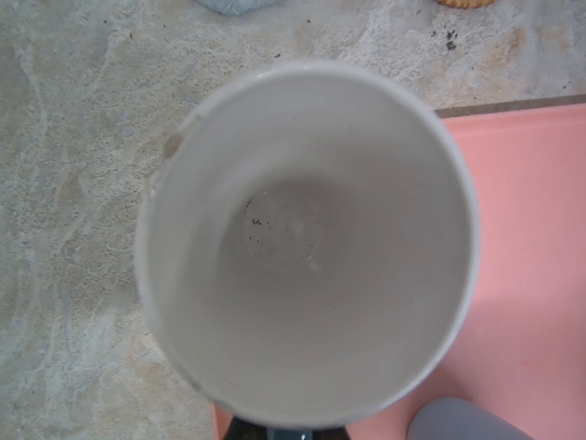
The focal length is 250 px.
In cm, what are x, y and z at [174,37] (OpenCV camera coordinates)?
(-7.4, -10.5, 15.6)

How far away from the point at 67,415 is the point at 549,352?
1.127 ft

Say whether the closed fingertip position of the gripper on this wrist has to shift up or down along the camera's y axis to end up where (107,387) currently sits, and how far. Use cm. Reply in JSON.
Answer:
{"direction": "down", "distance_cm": 5.0}

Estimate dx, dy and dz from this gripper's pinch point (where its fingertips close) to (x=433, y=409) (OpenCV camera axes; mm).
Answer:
(103, 67, 79)

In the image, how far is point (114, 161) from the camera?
0.153 meters

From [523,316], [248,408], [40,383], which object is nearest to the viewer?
[248,408]

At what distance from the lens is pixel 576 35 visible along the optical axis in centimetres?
18.4

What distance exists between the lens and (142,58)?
6.05 inches

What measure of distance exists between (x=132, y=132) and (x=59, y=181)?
0.054m

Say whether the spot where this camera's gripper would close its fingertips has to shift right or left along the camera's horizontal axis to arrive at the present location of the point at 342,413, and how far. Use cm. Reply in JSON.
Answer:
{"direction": "right", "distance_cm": 1.9}

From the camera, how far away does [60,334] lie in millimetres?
151

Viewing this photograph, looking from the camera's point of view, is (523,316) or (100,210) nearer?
(100,210)

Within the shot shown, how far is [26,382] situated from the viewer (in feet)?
0.490

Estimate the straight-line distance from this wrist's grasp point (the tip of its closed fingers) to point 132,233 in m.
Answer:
0.127

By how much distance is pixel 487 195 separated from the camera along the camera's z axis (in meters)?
0.177

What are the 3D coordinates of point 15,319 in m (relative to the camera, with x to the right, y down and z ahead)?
(-0.181, 0.061, 0.148)

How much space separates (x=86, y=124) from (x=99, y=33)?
0.051 meters

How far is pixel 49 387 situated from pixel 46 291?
6.1cm

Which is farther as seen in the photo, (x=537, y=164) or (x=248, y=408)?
(x=537, y=164)

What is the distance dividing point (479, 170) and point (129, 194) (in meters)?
0.232

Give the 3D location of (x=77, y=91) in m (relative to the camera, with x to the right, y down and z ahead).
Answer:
(-0.134, -0.074, 0.150)

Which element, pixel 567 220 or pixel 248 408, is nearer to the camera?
pixel 248 408

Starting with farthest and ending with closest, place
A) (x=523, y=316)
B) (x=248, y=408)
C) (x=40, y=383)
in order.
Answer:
(x=523, y=316) → (x=40, y=383) → (x=248, y=408)

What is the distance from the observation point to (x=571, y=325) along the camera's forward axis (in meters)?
0.187

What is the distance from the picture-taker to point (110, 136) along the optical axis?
0.501 ft

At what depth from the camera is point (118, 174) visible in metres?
0.154

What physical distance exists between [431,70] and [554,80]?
0.086 meters
